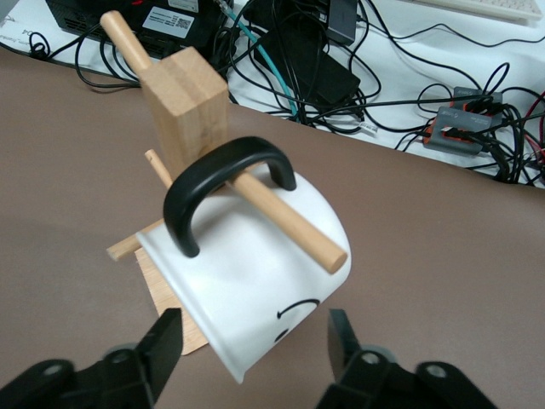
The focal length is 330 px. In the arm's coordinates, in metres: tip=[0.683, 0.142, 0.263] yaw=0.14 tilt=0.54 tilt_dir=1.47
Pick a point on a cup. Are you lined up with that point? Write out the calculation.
Cup: pixel (256, 273)
Spot straight below the gripper: (254, 333)
Offset right in the picture ≈ -0.002 m
Offset up in the picture ≈ 0.023 m
Picture right, in the arm's axes = (cos(yaw), sin(yaw)) = (cos(0.14), sin(0.14)) = (0.990, 0.140)
Picture up, in the arm's axes = (-sin(yaw), cos(yaw)) = (-0.140, 0.990)
Move = offset right × picture right + offset up × picture up = -0.002 × (0.990, 0.140) + 0.023 × (-0.140, 0.990) = (-0.005, 0.022) m
Goal = tip + move = (0.683, 0.142) + (-0.005, 0.022) = (0.678, 0.164) m
Distance to move = √((-0.005)² + 0.022²) = 0.023 m
Lined up (within 0.02 m)? 0.023 ≥ 0.02, so no
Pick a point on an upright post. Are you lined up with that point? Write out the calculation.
Upright post: pixel (183, 98)
Spot straight below the gripper: (254, 333)
Offset right in the picture ≈ -0.034 m
Offset up in the picture ≈ 0.076 m
Picture right, in the arm's axes = (cos(yaw), sin(yaw)) = (cos(0.14), sin(0.14)) = (0.990, 0.140)
Picture up, in the arm's axes = (-sin(yaw), cos(yaw)) = (-0.140, 0.990)
Move = offset right × picture right + offset up × picture up = -0.034 × (0.990, 0.140) + 0.076 × (-0.140, 0.990) = (-0.044, 0.070) m
Goal = tip + move = (0.683, 0.142) + (-0.044, 0.070) = (0.639, 0.212) m
Distance to move = √((-0.044)² + 0.070²) = 0.083 m
Lined up (within 0.02 m)? 0.083 ≥ 0.02, so no
